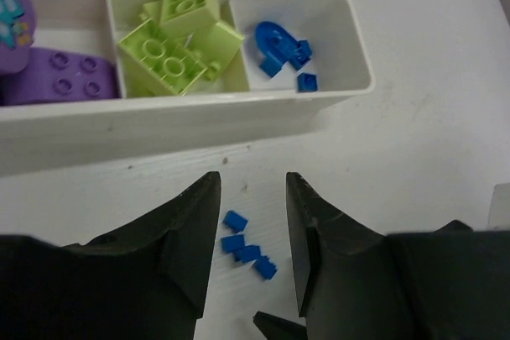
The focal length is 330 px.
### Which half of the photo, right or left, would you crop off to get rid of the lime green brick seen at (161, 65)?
Left

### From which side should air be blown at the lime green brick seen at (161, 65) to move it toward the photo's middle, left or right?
Left

